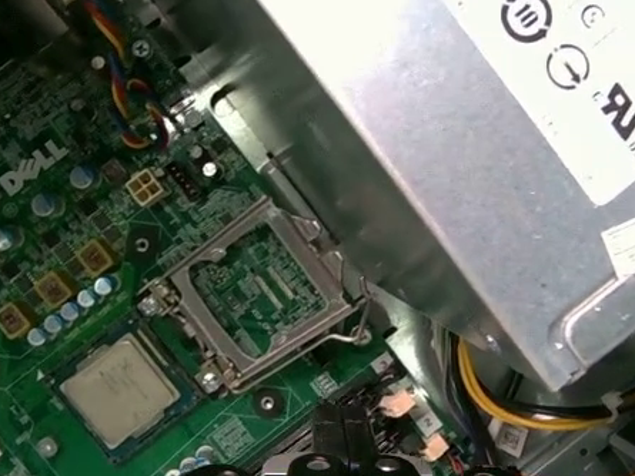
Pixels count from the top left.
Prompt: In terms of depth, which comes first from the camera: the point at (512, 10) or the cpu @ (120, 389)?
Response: the point at (512, 10)

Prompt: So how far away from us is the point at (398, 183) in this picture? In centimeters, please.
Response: approx. 7.1 centimeters

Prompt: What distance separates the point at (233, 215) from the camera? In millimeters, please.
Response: approx. 210 millimeters

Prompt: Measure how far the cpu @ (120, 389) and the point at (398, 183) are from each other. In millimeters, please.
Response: approx. 166 millimeters

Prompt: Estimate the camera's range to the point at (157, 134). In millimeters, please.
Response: approx. 203 millimeters

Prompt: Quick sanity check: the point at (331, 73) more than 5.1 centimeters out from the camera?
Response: yes

